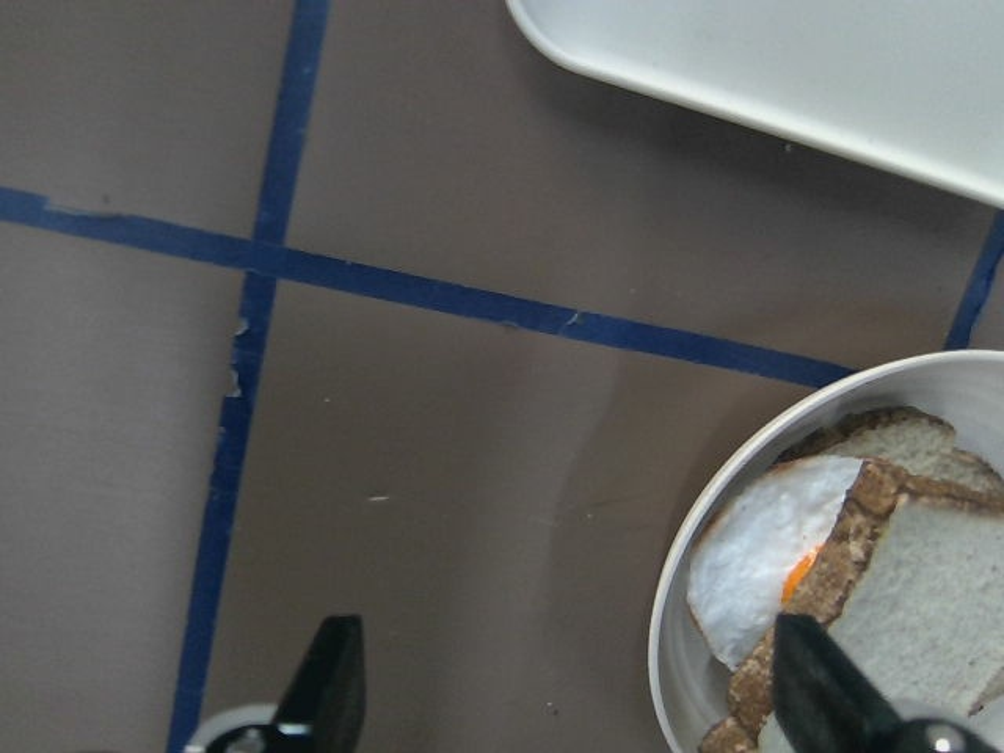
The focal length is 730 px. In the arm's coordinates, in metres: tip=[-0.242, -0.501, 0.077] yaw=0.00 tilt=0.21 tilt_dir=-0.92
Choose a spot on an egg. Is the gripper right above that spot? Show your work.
Egg: at (758, 548)
Going straight down, the gripper lands at: (509, 482)
Error right in the picture ≈ 0.074 m
Error up in the picture ≈ -0.015 m
Picture right, in the arm's axes = (cos(yaw), sin(yaw)) = (cos(0.00), sin(0.00)) = (1.000, 0.000)
Picture up, in the arm's axes = (-sin(yaw), cos(yaw)) = (0.000, 1.000)
Move = error right × picture right + error up × picture up = 0.074 × (1.000, 0.000) + (-0.015) × (0.000, 1.000) = (0.074, -0.015) m
New position = tip + move = (-0.242, -0.501) + (0.074, -0.015) = (-0.168, -0.516) m
Length of the move = √(0.074² + (-0.015)²) = 0.076 m
Lined up (within 0.02 m)? 0.076 ≥ 0.02, so no
